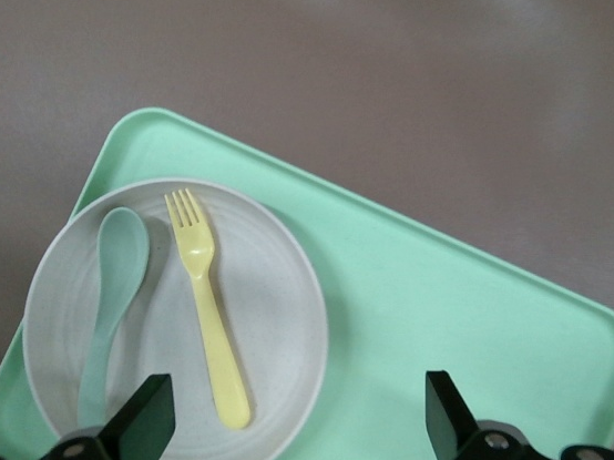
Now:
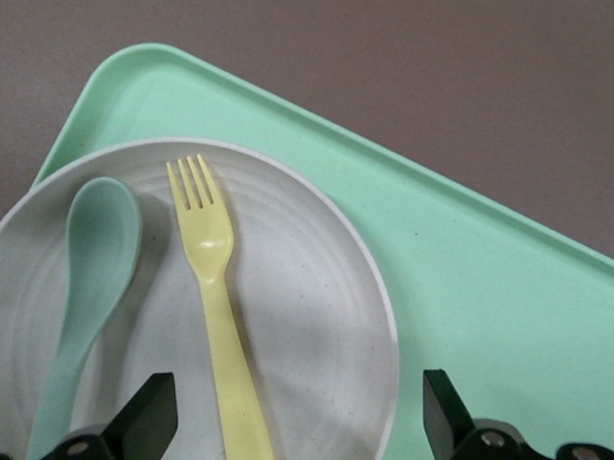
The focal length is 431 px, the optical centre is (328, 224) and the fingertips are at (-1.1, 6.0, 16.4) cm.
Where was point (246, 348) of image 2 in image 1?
[226, 325]
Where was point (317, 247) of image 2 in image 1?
[274, 251]
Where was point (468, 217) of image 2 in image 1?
[384, 225]
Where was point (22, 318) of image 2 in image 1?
[69, 307]
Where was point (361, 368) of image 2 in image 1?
[306, 337]
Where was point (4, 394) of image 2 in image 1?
[60, 360]
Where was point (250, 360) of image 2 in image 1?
[229, 333]
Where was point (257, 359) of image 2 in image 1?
[234, 332]
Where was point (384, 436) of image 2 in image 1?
[318, 381]
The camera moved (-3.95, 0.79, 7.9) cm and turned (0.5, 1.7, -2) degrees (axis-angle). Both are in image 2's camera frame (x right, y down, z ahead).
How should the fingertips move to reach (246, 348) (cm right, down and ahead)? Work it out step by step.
In image 1: (226, 325)
Lens distortion: small
Without the rotation = (226, 325) rotated by (-0.5, -1.7, 2) degrees = (209, 326)
Disparity in x = 209 - 246 = -37 px
Pixels from centre = 209 - 328 = -119 px
Depth = (focal length * move right - pixels from centre * move ahead) / disparity = (431 * (-3.95) - (-119) * 7.9) / (-37) = (-1702.45 - (-940.1)) / (-37) = -762.35 / (-37) = 20.6 cm
Right of the camera = (x - centre x) * depth / focal length = (246 - 328) * 20.6 / 431 = -3.9 cm
Down from the camera = (y - centre y) * depth / focal length = (348 - 224) * 20.6 / 431 = 5.9 cm
From the fingertips = (right, down, depth) - fingertips = (-3.9, 5.9, 20.6) - (-1.1, 6.0, 16.4) = (-2.8, -0.1, 4.2) cm
Would closing now pinch that exact spot? no
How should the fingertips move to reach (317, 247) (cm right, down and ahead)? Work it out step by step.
In image 1: (274, 251)
Lens distortion: small
Without the rotation = (274, 251) rotated by (-0.5, -1.7, 2) degrees = (260, 253)
Disparity in x = 260 - 317 = -57 px
Pixels from centre = 260 - 328 = -68 px
Depth = (focal length * move right - pixels from centre * move ahead) / disparity = (431 * (-3.95) - (-68) * 7.9) / (-57) = (-1702.45 - (-537.2)) / (-57) = -1165.25 / (-57) = 20.4 cm
Right of the camera = (x - centre x) * depth / focal length = (317 - 328) * 20.4 / 431 = -0.5 cm
Down from the camera = (y - centre y) * depth / focal length = (247 - 224) * 20.4 / 431 = 1.1 cm
From the fingertips = (right, down, depth) - fingertips = (-0.5, 1.1, 20.4) - (-1.1, 6.0, 16.4) = (0.6, -4.9, 4.0) cm
Would closing now pinch that exact spot? no
